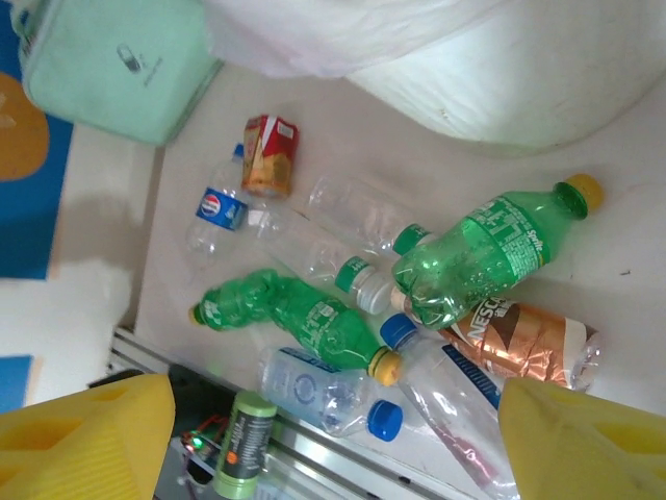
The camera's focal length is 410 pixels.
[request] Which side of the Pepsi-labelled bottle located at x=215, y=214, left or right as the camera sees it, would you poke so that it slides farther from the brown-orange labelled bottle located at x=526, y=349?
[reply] Right.
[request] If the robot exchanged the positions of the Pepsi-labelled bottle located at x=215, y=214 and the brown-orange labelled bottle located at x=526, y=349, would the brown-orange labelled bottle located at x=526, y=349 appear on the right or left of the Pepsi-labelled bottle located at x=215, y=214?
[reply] Left.
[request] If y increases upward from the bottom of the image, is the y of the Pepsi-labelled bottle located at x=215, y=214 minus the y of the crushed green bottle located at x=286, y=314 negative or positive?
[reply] Positive.
